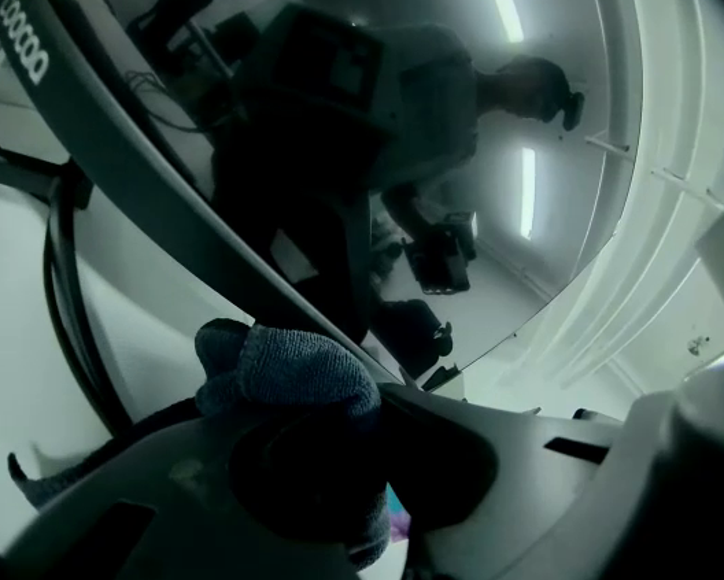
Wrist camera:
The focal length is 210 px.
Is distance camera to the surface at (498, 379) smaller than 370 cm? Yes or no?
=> yes
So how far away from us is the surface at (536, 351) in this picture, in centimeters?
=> roughly 175.4 cm
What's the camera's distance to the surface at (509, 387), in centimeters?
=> roughly 206.5 cm
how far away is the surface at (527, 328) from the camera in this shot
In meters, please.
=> roughly 1.450 m
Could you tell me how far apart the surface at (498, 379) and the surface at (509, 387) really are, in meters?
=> roughly 0.586 m
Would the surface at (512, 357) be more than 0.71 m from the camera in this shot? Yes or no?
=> yes
